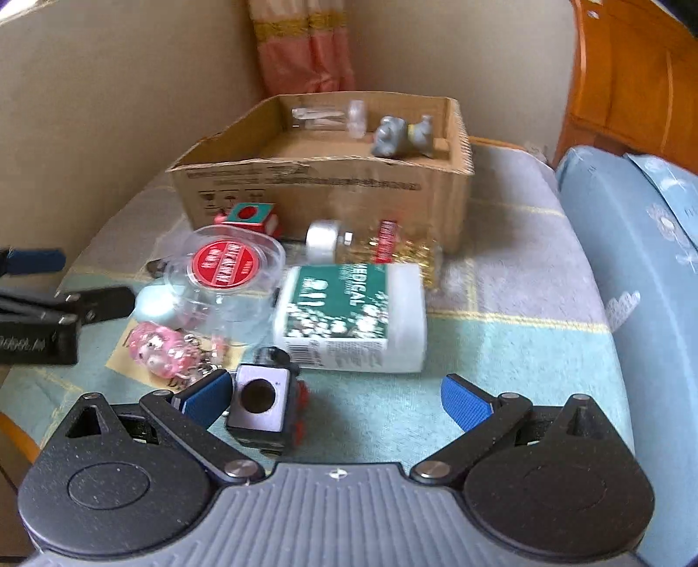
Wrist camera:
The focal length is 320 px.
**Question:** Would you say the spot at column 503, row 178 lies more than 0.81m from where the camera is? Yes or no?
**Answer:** No

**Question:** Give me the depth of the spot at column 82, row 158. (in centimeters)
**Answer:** 31.7cm

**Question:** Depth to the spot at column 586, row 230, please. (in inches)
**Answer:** 23.9in

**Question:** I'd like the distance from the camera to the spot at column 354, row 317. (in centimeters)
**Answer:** 16.8cm

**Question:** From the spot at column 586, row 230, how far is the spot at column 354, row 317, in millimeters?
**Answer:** 758mm

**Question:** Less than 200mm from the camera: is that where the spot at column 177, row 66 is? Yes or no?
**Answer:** No

